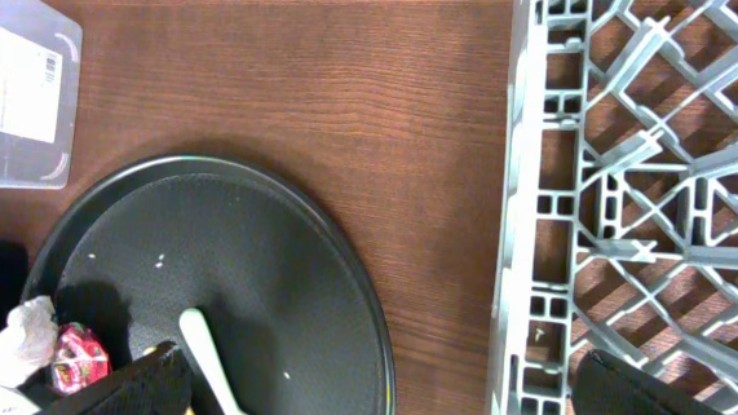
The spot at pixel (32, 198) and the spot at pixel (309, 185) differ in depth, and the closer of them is the spot at pixel (309, 185).
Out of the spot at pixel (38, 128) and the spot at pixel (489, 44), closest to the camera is the spot at pixel (489, 44).
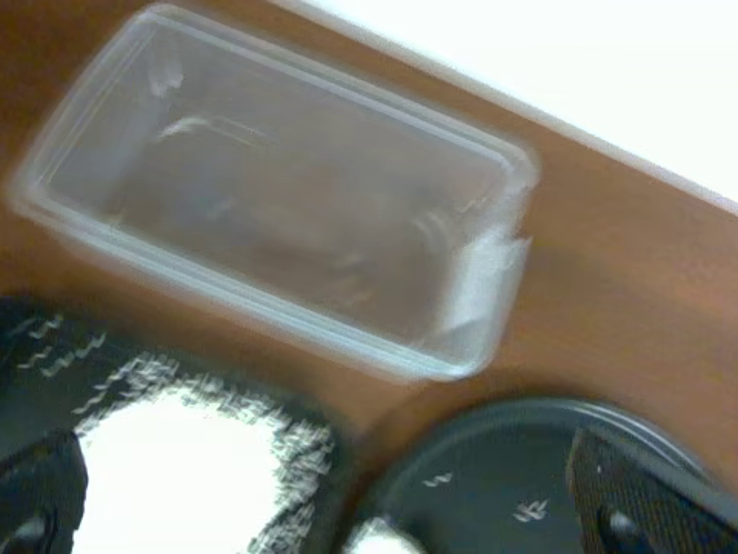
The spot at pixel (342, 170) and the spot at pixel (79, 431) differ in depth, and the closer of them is the spot at pixel (79, 431).
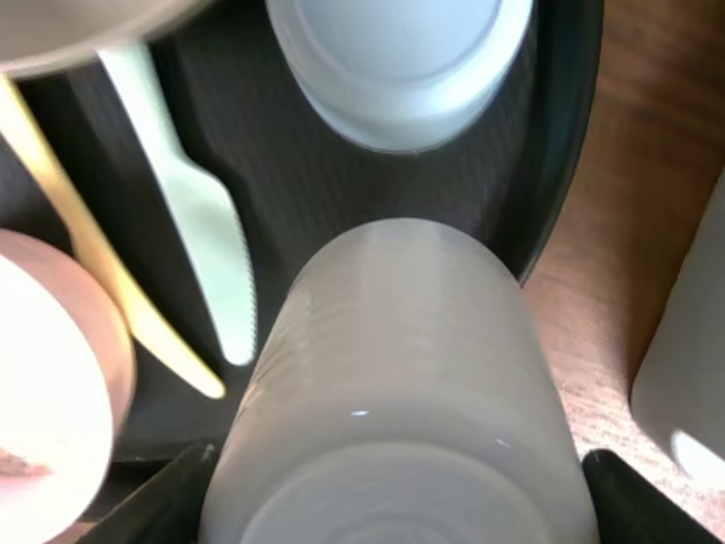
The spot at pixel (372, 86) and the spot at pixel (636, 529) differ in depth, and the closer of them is the spot at pixel (636, 529).
